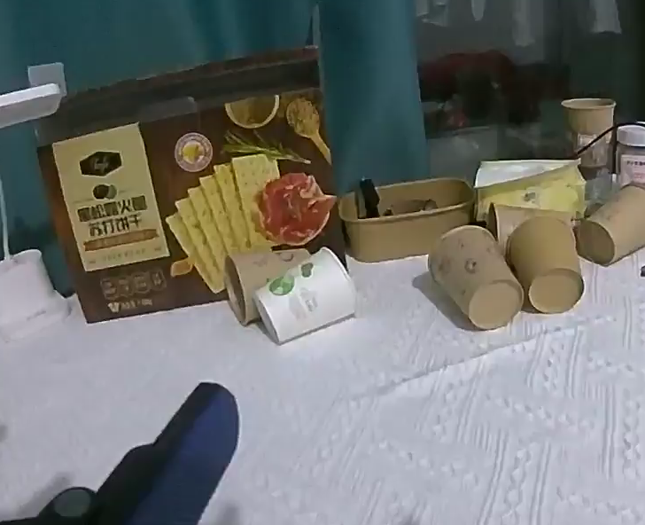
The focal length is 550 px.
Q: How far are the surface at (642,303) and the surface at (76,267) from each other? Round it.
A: approx 24in
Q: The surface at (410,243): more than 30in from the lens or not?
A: Nope
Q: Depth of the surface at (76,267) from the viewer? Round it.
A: 24in.
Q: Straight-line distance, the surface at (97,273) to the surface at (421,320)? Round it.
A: That's roughly 15in.
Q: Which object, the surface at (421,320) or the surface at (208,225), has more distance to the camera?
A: The surface at (208,225) is further.
